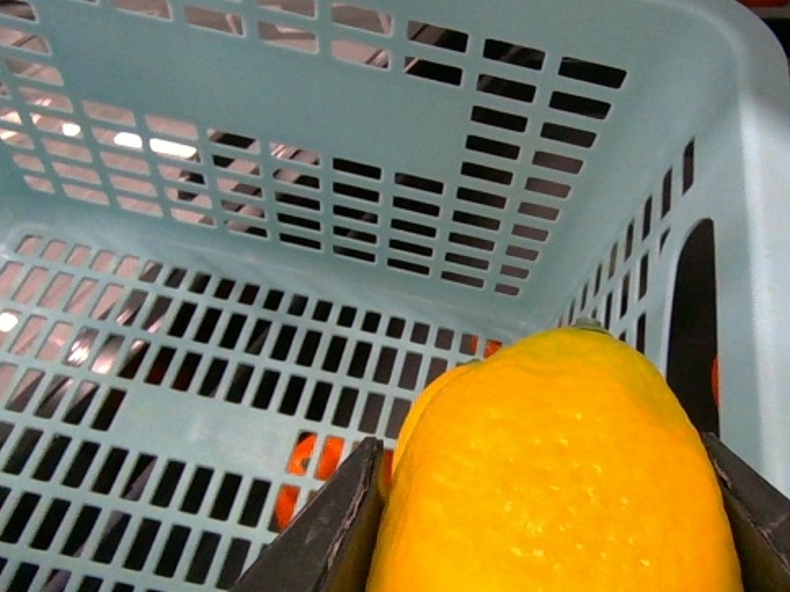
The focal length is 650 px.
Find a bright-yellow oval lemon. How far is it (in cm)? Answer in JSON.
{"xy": [550, 555], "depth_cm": 7.0}
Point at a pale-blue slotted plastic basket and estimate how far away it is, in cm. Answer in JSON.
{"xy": [364, 49], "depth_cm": 25.9}
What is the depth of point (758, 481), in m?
0.08
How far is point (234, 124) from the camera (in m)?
0.28
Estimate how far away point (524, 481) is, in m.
0.07
